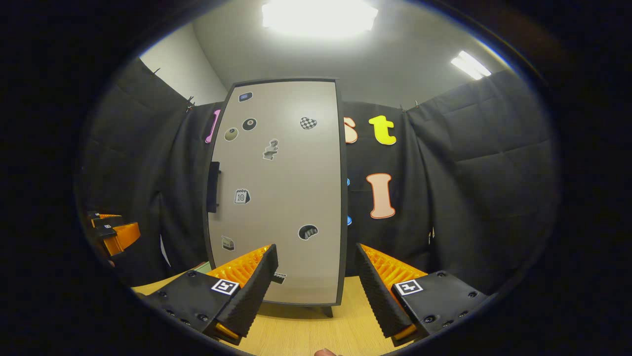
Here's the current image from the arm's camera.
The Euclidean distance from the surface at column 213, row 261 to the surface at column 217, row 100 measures 2.799 metres.
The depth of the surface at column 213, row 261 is 0.333 metres.
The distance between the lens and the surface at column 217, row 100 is 1.945 metres.
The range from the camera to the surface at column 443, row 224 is 0.738 metres.
